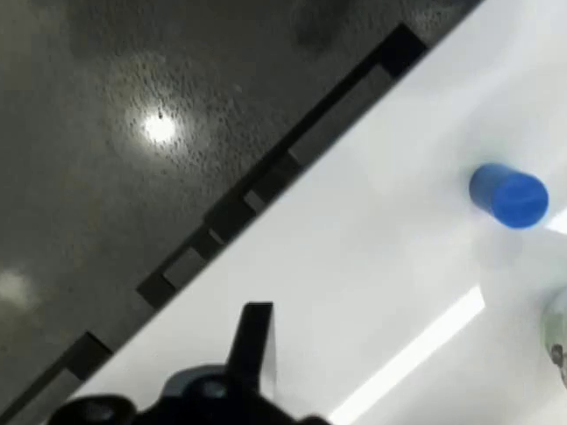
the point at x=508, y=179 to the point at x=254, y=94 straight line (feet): 3
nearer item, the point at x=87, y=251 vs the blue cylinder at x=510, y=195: blue cylinder at x=510, y=195
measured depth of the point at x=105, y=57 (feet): 4
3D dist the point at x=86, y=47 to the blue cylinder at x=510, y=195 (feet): 4
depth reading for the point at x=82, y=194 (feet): 4
